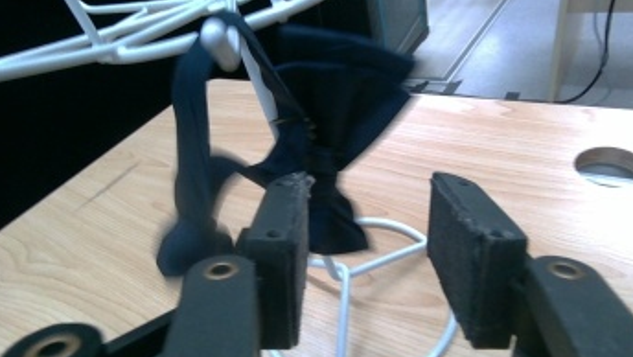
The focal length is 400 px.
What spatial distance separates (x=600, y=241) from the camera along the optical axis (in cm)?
25.3

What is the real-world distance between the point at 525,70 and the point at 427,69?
1.393ft

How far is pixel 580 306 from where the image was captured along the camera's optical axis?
0.193 feet

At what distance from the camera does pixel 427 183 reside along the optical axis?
33.7cm

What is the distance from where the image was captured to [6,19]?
2.793 feet

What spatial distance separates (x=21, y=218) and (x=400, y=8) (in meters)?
1.65

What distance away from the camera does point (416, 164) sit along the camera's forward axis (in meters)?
0.36

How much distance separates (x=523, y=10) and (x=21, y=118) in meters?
2.24

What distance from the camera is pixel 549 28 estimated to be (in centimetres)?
184.8

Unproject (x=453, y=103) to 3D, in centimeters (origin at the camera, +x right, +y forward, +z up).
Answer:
(14.6, 41.9, 7.9)

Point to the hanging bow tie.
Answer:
[335,120]

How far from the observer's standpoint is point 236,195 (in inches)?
15.46

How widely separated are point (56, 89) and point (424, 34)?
67.18 inches

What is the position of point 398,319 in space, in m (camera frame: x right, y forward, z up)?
(0.052, 0.250, -0.090)

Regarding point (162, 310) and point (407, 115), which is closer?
point (162, 310)

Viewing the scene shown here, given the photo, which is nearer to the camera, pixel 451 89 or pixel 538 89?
pixel 538 89

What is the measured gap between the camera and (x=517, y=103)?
0.39m

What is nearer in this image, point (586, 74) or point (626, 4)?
point (626, 4)
